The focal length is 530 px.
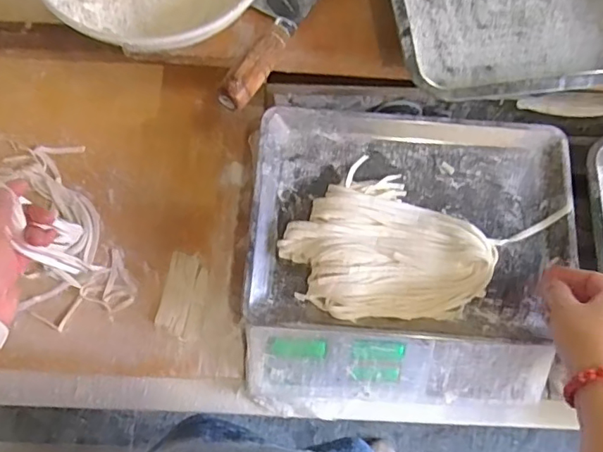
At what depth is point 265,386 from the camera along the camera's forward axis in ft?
1.98

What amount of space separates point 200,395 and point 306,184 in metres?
0.28

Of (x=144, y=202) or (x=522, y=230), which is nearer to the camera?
(x=522, y=230)

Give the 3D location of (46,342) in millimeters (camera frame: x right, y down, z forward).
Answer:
(-293, 134, 609)

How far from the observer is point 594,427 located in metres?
0.39

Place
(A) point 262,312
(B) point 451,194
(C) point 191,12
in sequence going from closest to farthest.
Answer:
(C) point 191,12 < (A) point 262,312 < (B) point 451,194

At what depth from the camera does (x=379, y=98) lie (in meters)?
0.65

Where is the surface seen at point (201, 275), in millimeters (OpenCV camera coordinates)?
(-120, 59, 633)

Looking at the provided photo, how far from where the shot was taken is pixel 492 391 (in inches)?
23.59

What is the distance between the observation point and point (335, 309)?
0.54 meters

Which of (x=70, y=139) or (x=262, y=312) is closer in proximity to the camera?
(x=262, y=312)

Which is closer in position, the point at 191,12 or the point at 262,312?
the point at 191,12

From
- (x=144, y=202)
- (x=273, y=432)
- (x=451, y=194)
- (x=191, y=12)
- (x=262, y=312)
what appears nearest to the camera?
(x=191, y=12)

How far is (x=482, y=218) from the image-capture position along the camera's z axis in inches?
22.86

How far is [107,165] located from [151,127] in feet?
0.25

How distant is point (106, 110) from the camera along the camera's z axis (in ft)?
2.33

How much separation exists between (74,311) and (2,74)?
13.90 inches

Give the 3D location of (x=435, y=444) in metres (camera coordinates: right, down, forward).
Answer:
(0.330, 0.538, 1.301)

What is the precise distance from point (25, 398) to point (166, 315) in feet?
0.64

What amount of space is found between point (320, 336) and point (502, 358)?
201 mm

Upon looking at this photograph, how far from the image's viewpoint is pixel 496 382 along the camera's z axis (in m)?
0.59

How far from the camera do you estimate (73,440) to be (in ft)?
4.23

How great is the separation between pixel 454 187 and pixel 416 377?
0.711 feet
